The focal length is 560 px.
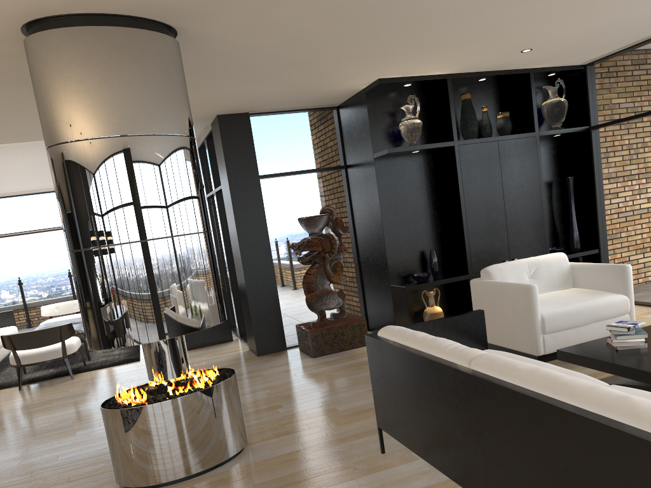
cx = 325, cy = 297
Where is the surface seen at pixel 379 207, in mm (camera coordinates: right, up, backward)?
(580, 976, -6063)

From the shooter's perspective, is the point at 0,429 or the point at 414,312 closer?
the point at 0,429

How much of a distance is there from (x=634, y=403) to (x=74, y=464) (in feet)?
12.0

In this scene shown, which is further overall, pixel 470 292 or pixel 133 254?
pixel 470 292

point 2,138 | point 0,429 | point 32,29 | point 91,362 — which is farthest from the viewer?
point 91,362

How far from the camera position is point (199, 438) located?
3.47 meters

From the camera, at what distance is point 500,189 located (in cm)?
611

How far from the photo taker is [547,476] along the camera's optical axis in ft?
6.39

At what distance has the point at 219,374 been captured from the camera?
377 cm

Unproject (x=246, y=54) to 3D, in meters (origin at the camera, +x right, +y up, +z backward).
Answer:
(-0.59, 1.81, -4.17)

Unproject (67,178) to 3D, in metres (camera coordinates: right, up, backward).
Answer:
(-1.44, 0.67, -3.14)

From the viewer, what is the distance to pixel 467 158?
19.5 ft

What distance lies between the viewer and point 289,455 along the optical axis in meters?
3.60

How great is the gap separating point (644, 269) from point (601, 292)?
1.97m

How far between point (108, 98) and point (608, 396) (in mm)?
2859

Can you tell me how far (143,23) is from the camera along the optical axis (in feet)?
10.6

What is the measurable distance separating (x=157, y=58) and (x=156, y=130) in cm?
42

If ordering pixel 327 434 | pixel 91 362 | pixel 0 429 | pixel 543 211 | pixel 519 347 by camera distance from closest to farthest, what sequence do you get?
pixel 327 434 → pixel 519 347 → pixel 0 429 → pixel 543 211 → pixel 91 362

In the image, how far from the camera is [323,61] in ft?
15.2

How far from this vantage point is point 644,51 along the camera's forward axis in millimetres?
5690

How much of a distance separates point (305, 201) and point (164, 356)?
3581 mm

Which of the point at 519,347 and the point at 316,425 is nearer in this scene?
the point at 316,425

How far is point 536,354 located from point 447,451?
1986 millimetres
